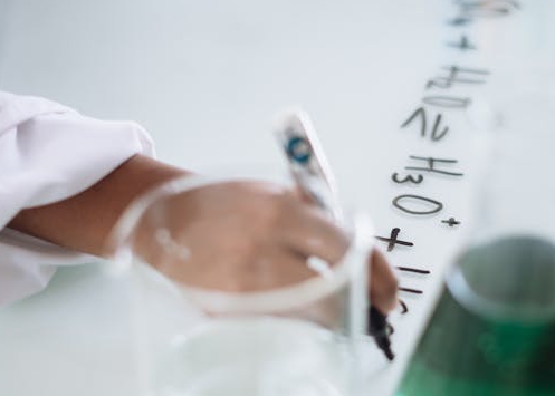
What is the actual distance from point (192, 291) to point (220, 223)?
73 mm

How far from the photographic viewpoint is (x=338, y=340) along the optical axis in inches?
15.2

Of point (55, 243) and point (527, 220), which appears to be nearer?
point (527, 220)

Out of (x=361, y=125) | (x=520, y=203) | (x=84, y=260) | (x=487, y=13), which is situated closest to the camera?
(x=520, y=203)

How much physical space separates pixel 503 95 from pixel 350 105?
1.21 feet

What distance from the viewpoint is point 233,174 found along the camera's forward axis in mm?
406

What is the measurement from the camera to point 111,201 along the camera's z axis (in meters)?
0.59

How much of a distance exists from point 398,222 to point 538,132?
26cm

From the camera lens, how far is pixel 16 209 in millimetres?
562

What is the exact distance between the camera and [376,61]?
2.66 feet

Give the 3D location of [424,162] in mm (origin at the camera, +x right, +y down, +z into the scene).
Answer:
(98, -24, 675)

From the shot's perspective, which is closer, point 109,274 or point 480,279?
point 480,279

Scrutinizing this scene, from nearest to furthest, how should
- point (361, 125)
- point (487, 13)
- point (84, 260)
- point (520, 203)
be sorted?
point (520, 203) < point (84, 260) < point (361, 125) < point (487, 13)

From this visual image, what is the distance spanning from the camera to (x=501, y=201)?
37 cm

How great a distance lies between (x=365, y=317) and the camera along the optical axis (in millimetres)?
486

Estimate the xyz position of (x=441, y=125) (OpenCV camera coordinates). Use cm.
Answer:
(12, -5, 72)

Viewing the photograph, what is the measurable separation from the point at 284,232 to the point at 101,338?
17 cm

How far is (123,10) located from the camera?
924mm

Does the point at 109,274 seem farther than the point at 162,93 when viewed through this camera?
No

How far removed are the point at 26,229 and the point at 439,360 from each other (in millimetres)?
304

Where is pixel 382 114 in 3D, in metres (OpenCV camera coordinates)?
(0.08, -0.06, 0.73)

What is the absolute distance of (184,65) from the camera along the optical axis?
0.83 m

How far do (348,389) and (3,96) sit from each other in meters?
0.33
